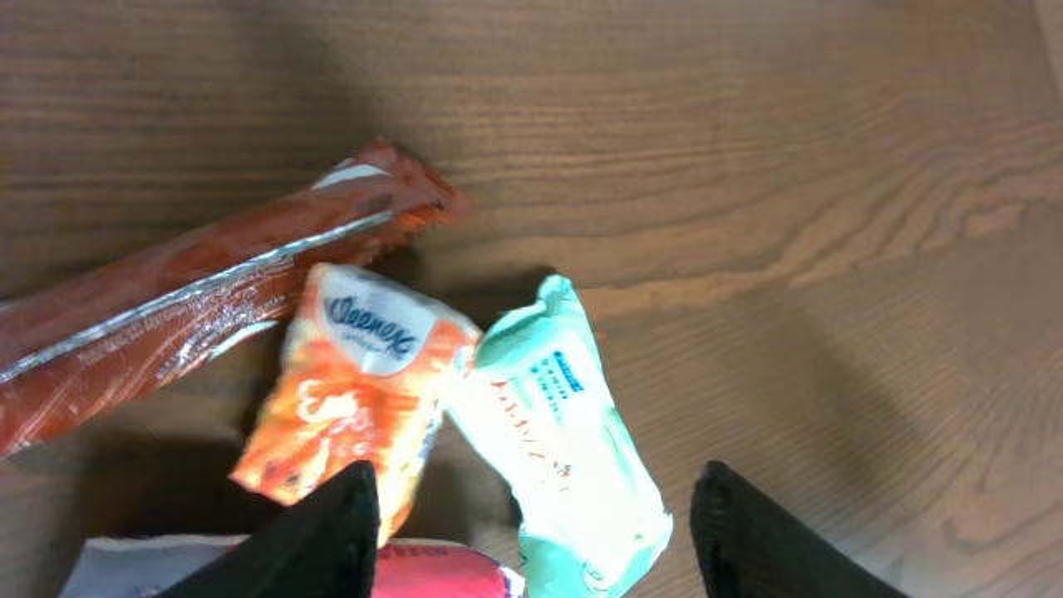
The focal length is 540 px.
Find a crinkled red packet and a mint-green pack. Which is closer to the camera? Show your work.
Crinkled red packet: at (112, 333), depth ≈ 14.1 cm
Mint-green pack: at (537, 417), depth ≈ 18.8 cm
Comparison: 14.1 < 18.8
Answer: crinkled red packet
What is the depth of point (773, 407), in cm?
30.1
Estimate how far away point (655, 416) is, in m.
0.261
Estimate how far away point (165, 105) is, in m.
0.182
